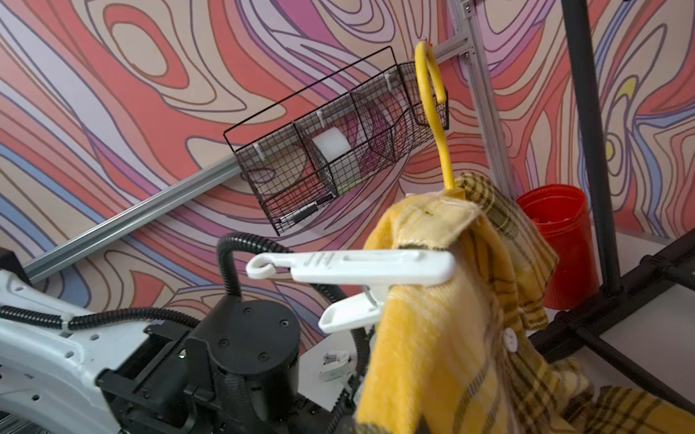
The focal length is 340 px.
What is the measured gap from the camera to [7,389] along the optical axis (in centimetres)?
34.7

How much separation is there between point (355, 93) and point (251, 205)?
28.6 centimetres

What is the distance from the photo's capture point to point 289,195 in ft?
2.255

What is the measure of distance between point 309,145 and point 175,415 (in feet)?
1.507

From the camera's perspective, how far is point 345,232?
77.2 cm

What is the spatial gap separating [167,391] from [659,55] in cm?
70.4

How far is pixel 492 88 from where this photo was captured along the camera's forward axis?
0.778m

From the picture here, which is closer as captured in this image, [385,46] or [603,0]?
[603,0]

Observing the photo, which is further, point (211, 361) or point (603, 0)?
point (603, 0)

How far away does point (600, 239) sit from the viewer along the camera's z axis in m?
0.419

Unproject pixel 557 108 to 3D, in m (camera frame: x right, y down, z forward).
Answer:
(0.415, -0.199, 0.646)

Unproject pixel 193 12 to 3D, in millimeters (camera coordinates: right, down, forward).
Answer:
(-244, -308, 610)

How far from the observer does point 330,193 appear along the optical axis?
2.041 ft

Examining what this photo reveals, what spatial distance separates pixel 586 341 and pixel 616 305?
8.0cm

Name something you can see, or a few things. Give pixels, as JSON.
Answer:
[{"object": "yellow hanger", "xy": [429, 91]}, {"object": "yellow-and-black plaid shirt", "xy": [442, 357]}, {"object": "white clothespin", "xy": [352, 268]}]

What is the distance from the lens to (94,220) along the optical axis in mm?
627

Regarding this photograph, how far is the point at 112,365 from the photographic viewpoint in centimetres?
29.7

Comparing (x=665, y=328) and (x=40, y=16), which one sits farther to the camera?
(x=40, y=16)
